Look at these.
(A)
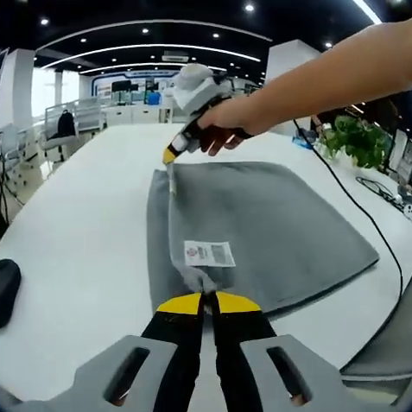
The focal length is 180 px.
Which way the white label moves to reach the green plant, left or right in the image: right.
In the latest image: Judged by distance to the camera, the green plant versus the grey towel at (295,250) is farther.
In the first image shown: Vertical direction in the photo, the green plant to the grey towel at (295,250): down.
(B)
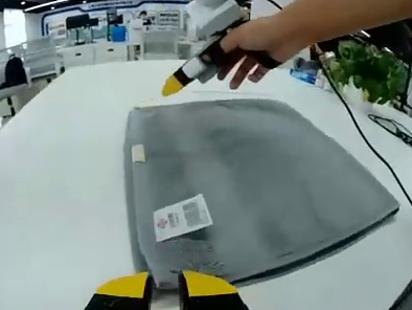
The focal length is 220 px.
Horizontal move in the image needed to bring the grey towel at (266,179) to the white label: left.
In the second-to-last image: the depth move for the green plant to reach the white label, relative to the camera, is closer
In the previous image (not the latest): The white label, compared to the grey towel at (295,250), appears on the left side in the image.
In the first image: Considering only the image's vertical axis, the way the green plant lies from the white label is up.
